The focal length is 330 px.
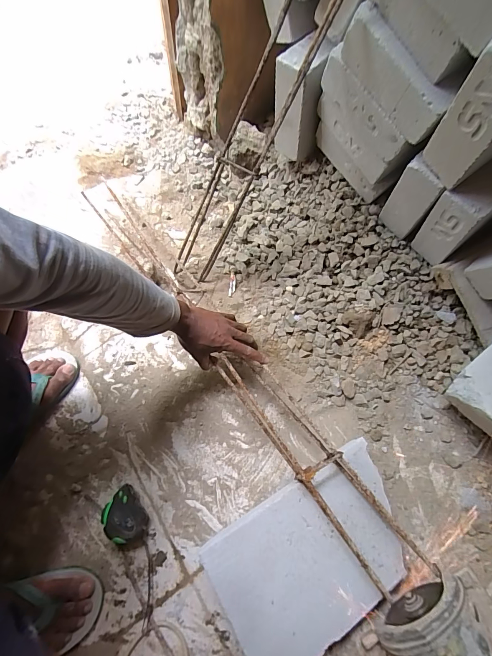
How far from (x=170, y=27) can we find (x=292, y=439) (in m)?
1.040

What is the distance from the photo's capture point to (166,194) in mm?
902

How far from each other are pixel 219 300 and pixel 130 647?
63.0cm

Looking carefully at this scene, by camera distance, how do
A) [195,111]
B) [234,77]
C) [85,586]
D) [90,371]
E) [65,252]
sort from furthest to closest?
[195,111]
[234,77]
[90,371]
[85,586]
[65,252]

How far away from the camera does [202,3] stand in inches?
26.08

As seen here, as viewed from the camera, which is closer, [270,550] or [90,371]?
[270,550]

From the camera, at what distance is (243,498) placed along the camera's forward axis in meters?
0.607

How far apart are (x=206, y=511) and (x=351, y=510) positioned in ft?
0.829

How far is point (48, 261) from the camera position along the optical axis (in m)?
0.325

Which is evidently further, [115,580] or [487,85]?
[115,580]

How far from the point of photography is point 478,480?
24.93 inches

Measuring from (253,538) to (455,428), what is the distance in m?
0.465

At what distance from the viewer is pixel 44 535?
569mm

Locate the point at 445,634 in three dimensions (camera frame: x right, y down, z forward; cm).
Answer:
(21.6, 33.3, 35.7)

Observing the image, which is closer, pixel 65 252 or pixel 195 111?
pixel 65 252

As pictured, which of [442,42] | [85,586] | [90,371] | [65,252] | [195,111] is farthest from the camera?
[195,111]

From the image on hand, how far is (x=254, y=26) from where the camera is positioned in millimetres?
669

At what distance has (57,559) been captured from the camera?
555 mm

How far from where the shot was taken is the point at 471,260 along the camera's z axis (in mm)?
649

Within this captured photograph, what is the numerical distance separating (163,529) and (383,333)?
1.907ft

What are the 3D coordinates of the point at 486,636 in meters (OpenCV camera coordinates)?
(0.274, 0.352, 0.375)

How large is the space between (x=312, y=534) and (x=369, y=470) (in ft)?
0.469

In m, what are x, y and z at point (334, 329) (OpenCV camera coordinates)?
(0.198, 0.002, 0.737)
